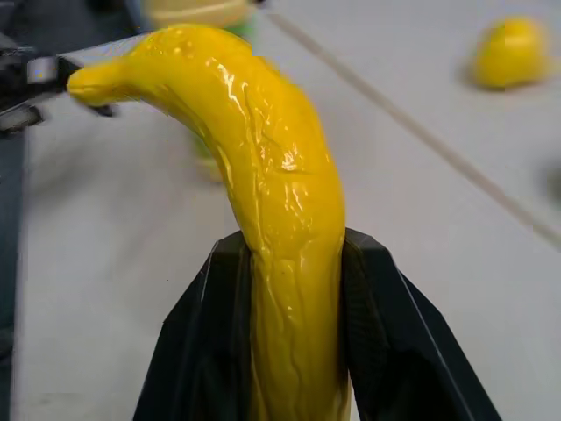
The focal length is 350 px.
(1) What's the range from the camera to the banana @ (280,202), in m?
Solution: 0.075
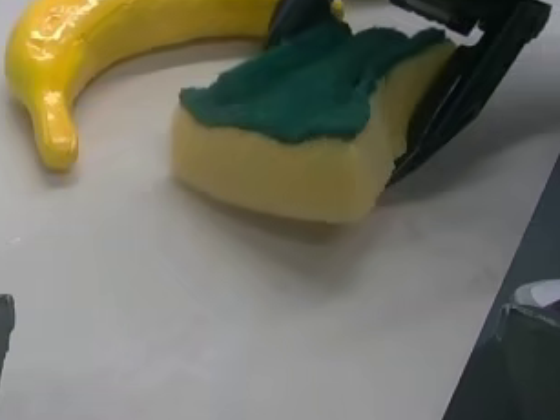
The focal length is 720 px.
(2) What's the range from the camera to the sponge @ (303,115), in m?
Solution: 0.220
